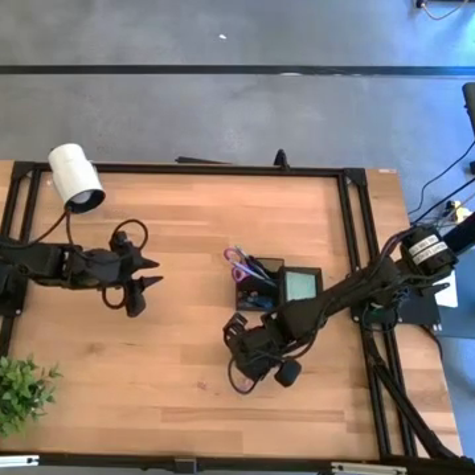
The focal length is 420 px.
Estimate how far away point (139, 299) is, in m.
0.84
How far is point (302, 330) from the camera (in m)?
0.76
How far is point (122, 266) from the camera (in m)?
0.82
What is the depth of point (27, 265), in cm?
75.7
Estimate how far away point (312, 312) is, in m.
0.75
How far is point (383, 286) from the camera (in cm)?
66.6
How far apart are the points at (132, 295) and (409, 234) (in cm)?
50.9
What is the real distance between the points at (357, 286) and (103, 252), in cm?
44.0
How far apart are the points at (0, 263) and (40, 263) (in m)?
0.20
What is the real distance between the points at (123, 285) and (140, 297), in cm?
5.3
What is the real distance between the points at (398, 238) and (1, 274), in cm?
78.9
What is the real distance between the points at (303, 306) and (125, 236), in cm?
39.0
